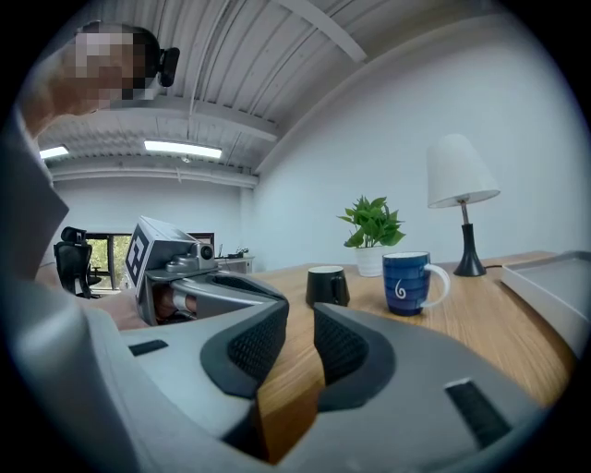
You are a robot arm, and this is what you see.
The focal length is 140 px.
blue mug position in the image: (405, 284)
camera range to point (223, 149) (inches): 93.8
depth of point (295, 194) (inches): 72.5
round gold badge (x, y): No round gold badge in this image.
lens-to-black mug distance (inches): 9.2
